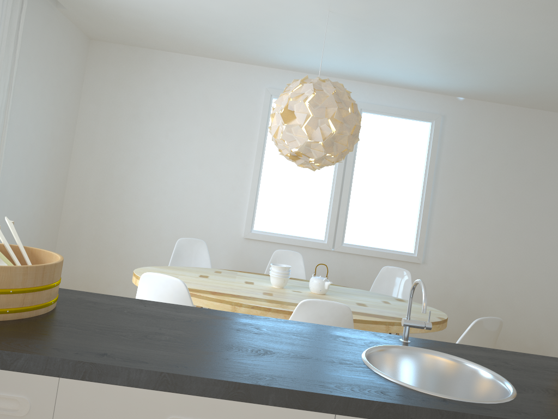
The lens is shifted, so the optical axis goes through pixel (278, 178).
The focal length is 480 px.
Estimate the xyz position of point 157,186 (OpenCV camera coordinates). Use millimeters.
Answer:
(-1259, 81, 5008)

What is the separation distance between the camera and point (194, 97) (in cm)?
505

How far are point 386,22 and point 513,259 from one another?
123 inches

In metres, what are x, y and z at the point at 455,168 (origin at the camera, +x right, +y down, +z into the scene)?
(1.88, -0.11, 5.13)

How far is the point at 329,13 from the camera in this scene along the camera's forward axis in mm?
3430

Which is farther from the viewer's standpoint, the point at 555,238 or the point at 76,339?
the point at 555,238

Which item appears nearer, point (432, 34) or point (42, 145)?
point (432, 34)

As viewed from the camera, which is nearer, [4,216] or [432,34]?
[432,34]

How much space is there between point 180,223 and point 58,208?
1.22 m

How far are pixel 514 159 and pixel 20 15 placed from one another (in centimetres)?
480

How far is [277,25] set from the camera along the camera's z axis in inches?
150

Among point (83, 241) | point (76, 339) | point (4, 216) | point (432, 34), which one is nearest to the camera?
point (76, 339)

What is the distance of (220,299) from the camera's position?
2.81 meters

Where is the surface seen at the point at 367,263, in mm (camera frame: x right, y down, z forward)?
(923, 888, 5059)

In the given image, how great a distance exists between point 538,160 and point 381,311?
3.12 metres

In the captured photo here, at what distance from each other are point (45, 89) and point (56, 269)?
3356 mm

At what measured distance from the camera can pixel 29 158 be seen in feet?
13.5

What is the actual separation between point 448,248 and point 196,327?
4.22m

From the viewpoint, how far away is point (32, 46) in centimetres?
389

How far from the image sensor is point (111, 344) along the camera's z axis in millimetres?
1159

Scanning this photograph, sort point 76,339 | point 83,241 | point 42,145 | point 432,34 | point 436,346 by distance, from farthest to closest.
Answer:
1. point 83,241
2. point 42,145
3. point 432,34
4. point 436,346
5. point 76,339

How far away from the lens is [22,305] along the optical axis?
1247 mm

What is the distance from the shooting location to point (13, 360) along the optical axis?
103 centimetres
